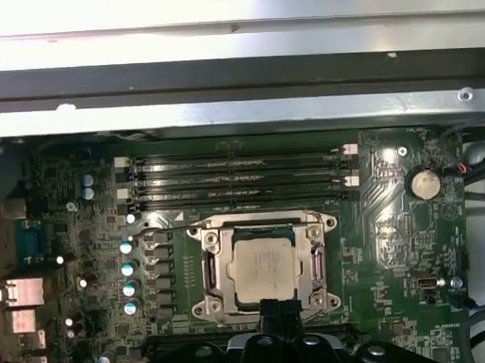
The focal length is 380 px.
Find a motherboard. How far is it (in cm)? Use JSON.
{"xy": [152, 244], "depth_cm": 25.6}
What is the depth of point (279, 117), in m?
0.108
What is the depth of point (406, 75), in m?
0.108
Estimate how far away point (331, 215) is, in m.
0.259
